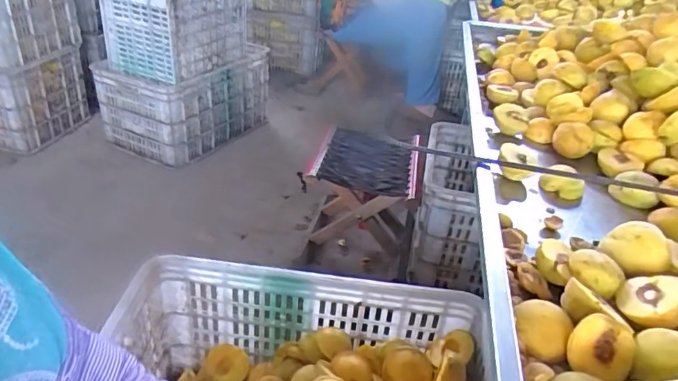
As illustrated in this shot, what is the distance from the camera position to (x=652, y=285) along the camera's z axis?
1.861 feet

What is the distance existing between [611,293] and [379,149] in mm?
728

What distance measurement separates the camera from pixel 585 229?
73.2 cm

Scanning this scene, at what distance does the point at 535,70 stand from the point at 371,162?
429 millimetres

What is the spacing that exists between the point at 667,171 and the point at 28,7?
1.616m

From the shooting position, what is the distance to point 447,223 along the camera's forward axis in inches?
42.39

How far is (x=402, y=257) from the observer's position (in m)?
1.241

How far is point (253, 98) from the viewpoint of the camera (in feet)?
5.894

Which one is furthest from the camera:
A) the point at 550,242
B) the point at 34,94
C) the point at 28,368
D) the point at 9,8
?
the point at 34,94

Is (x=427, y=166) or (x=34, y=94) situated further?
(x=34, y=94)

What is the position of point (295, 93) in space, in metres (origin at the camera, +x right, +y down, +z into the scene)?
(-0.201, -0.428, 2.208)

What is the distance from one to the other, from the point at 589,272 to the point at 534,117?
0.516 meters

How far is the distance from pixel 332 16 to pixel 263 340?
1.513 meters

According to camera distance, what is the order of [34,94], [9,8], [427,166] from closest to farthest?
[427,166] < [9,8] < [34,94]

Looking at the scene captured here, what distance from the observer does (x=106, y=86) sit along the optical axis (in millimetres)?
1493

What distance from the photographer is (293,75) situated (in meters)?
2.314

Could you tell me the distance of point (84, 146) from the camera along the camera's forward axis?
65.08 inches

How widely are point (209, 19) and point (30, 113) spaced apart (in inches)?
24.81

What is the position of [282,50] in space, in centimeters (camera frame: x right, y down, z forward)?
(-26.4, -64.0, 227.3)

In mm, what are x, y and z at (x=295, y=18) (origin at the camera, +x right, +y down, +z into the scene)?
(-203, -766, 2220)

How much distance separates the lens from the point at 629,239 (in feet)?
2.086

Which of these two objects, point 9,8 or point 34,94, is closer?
point 9,8
